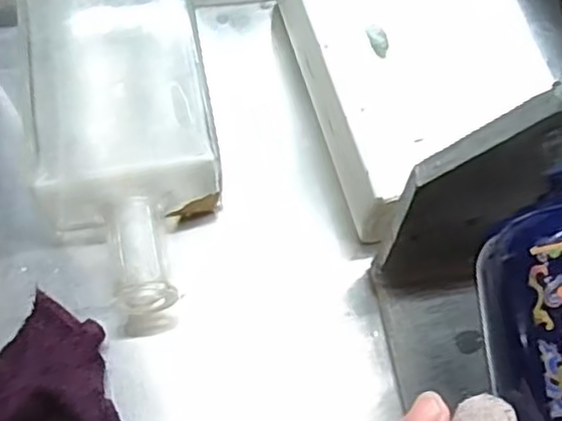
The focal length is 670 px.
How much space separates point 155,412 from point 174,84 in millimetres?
158

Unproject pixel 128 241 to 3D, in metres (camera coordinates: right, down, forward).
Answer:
(-0.070, 0.014, 0.301)

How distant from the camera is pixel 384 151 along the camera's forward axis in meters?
0.316

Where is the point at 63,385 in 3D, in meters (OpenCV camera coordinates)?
(-0.094, 0.075, 0.275)

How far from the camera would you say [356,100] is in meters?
0.328

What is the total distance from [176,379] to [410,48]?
0.648 feet

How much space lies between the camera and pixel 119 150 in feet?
1.023

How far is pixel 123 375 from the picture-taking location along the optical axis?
1.003 ft

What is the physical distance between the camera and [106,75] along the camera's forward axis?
1.084 feet

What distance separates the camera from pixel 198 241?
348 millimetres

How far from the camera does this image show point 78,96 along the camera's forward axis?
32.4cm

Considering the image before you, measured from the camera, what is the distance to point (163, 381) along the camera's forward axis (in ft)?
1.013

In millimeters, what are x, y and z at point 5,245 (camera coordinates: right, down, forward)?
(-145, 18, 342)

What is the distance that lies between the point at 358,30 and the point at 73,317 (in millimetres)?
201

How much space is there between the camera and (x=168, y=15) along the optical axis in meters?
0.349

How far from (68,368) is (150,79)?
144mm
